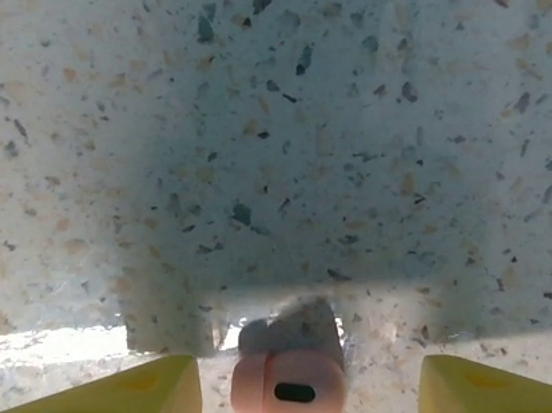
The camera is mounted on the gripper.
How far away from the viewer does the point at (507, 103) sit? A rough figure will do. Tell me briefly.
Approximately 8 centimetres.
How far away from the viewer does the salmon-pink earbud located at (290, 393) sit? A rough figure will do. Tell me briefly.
Approximately 9 centimetres.
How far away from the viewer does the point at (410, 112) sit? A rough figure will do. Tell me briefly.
Approximately 9 centimetres.
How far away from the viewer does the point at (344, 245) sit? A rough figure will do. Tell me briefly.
Approximately 9 centimetres.
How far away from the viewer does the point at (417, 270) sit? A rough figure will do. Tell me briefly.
Approximately 10 centimetres.
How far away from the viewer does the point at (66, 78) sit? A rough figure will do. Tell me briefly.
Approximately 8 centimetres.
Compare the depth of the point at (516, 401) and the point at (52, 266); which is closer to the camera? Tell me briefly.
The point at (516, 401) is closer.
